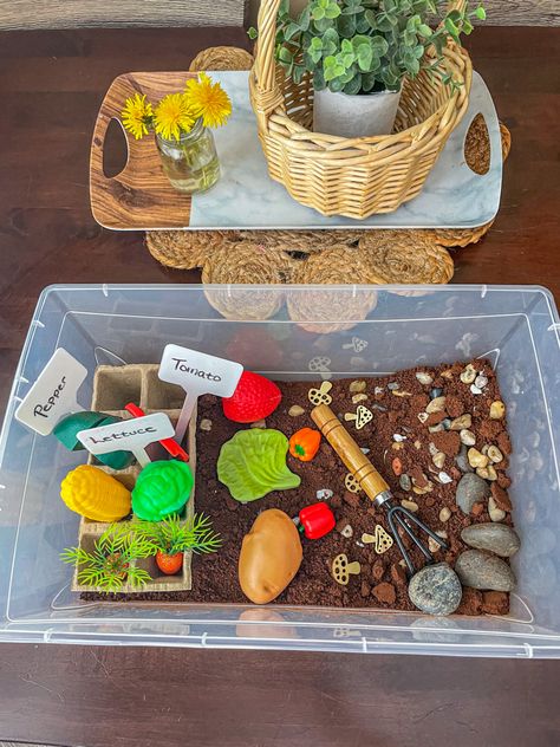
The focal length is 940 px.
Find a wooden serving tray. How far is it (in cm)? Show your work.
Location: (141, 167)
Edge pixels: (135, 229), (136, 72)
Apparent size = √((136 - 135)² + (229 - 72)²) = 157 px
Real size ≈ 15.7 cm
Depth = focal length × real size / apparent size = 940 × 15.7 / 157 = 94.0 cm
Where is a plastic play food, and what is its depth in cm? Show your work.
Location: (269, 556)
Edge pixels: (256, 603), (281, 511)
Apparent size = √((281 - 256)² + (603 - 511)²) = 95 px
Real size ≈ 8.5 cm
Depth = focal length × real size / apparent size = 940 × 8.5 / 95 = 84.1 cm
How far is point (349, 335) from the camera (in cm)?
91.3
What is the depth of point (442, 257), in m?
0.909
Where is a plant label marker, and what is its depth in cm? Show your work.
Location: (197, 378)
Edge pixels: (162, 381), (240, 363)
Apparent size = √((240 - 162)² + (381 - 363)²) = 80 px
Real size ≈ 7.0 cm
Depth = focal length × real size / apparent size = 940 × 7.0 / 80 = 82.2 cm
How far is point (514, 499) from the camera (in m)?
0.879
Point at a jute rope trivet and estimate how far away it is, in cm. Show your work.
Location: (313, 246)
Edge pixels: (154, 257), (483, 235)
Apparent size = √((483 - 154)² + (257 - 235)²) = 330 px
Real size ≈ 31.9 cm
Depth = focal length × real size / apparent size = 940 × 31.9 / 330 = 90.9 cm
